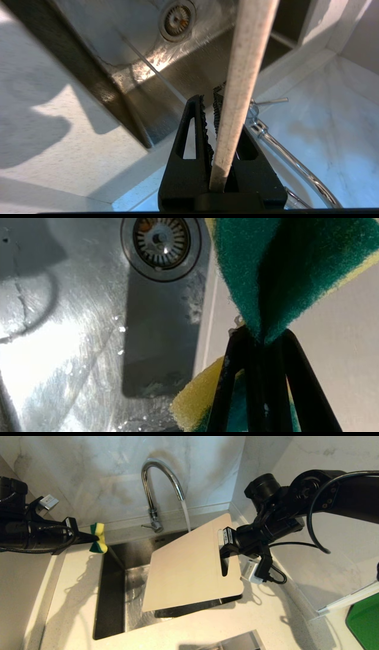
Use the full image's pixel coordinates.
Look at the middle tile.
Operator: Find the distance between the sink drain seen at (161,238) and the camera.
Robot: 52.6cm
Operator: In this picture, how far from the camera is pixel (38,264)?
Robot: 46.2cm
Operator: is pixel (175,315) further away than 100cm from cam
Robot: no
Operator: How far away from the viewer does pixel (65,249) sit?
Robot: 47.4cm
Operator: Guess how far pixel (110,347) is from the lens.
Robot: 50.1cm
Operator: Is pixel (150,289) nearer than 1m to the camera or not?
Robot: yes
